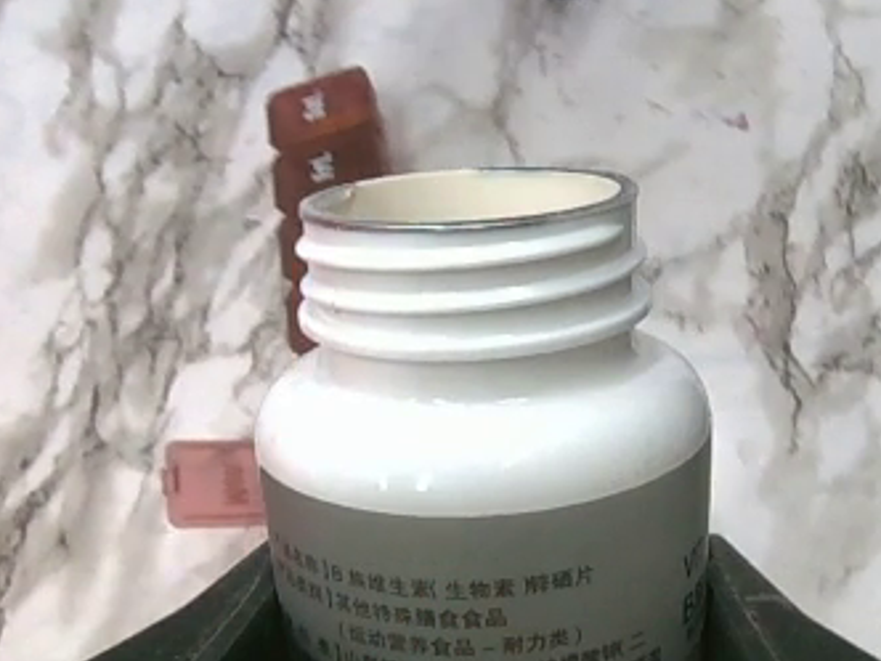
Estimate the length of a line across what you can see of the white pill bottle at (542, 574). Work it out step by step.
True span ≈ 4.4 cm
Edges: (277, 574), (701, 574)
Span in the image = 701 - 277 = 424 px
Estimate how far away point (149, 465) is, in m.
0.358
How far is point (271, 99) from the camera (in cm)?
38.1
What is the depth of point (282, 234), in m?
0.365
